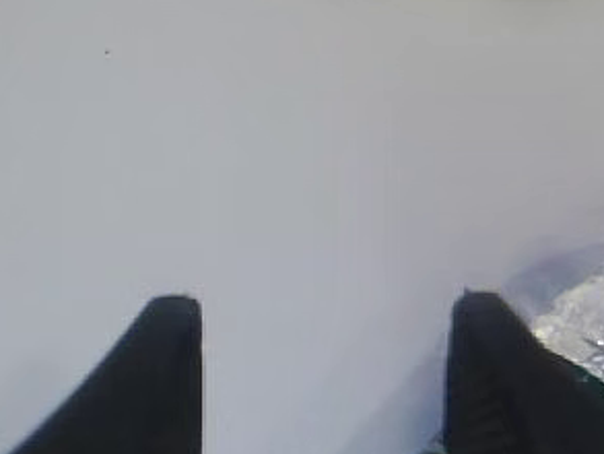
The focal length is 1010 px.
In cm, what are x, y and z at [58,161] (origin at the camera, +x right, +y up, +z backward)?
(-9.1, 2.4, -37.9)

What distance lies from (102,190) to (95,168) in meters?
0.010

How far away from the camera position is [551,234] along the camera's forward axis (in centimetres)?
35.0

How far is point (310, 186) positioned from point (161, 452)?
0.270m

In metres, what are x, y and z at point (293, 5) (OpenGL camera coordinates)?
(-0.003, 0.090, -0.406)

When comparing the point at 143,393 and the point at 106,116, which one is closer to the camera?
the point at 143,393

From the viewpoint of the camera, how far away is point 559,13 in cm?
39.5

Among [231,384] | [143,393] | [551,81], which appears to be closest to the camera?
[143,393]

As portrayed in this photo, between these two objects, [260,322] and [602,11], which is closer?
[260,322]

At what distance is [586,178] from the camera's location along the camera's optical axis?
36.0 centimetres

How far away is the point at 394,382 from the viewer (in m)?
0.330

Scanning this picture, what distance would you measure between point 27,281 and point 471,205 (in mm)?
157

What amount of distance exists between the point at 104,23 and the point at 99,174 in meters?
0.072

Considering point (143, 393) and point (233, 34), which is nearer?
point (143, 393)

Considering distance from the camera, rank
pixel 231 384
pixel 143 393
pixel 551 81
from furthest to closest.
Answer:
pixel 551 81, pixel 231 384, pixel 143 393

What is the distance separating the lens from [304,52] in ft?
1.293

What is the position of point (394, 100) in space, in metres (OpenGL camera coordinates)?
(0.035, 0.048, -0.381)

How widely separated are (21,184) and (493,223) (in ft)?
0.564

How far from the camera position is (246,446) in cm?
32.5

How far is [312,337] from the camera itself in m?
0.339

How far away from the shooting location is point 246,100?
1.265 feet

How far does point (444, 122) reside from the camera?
1.230ft
